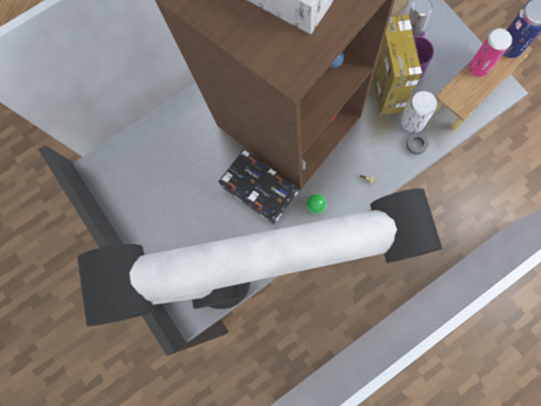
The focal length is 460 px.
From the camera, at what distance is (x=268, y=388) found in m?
1.67

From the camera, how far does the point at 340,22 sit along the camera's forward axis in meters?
0.71

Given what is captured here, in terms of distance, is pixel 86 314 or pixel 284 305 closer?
pixel 86 314

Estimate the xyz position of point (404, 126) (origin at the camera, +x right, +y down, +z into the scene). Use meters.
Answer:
(0.360, -0.205, 1.204)

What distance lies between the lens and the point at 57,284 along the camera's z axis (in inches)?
71.42

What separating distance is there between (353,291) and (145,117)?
977 mm

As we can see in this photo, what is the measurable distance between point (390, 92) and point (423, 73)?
0.20 metres

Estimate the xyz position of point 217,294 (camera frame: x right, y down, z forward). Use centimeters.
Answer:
(-11.0, 19.3, 96.5)

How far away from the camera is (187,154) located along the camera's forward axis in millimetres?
1249

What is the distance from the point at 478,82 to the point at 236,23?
0.70 m

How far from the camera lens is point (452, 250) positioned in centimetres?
172.1

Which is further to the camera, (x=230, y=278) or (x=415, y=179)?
(x=415, y=179)

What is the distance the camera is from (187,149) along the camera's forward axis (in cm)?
125.2

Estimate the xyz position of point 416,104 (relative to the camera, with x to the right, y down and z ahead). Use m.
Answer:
(0.360, -0.242, 1.101)

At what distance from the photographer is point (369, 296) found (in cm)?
170.8

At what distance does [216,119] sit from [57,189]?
1.03 m

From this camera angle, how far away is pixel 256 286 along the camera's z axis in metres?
1.16

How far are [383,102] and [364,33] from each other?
1.046ft

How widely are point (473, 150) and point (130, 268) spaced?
1521 mm

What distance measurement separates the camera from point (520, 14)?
1.01 meters

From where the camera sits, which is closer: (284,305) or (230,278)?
(230,278)
